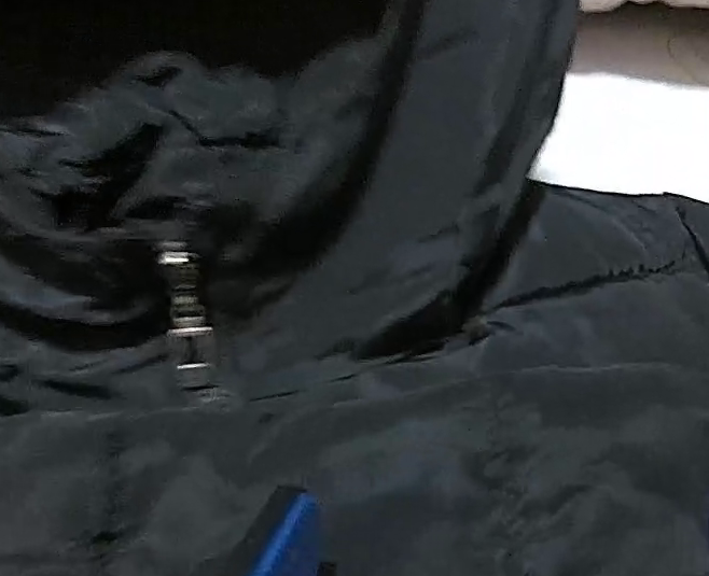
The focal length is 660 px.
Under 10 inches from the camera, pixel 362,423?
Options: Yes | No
Yes

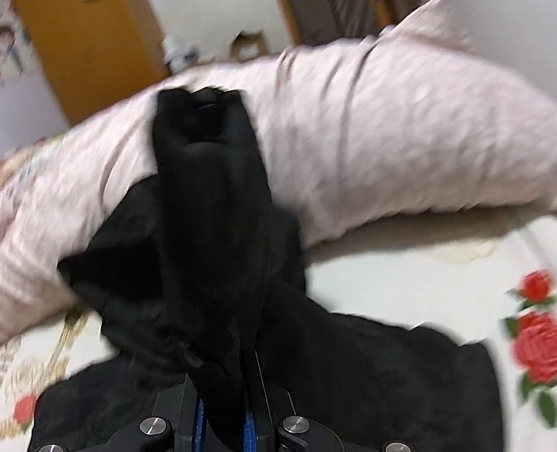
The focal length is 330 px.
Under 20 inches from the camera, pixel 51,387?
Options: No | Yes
Yes

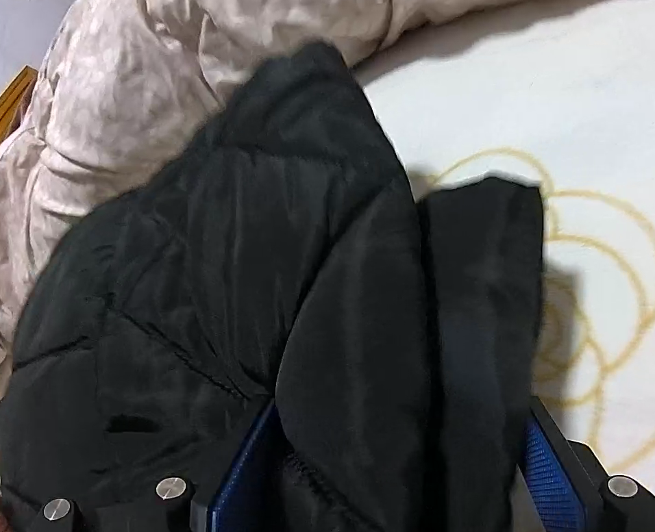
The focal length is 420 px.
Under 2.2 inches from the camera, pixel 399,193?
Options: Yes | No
No

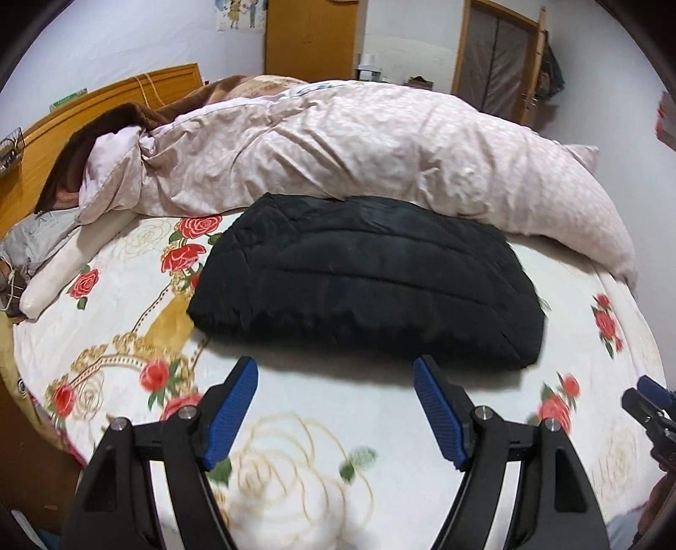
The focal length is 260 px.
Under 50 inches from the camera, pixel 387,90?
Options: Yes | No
Yes

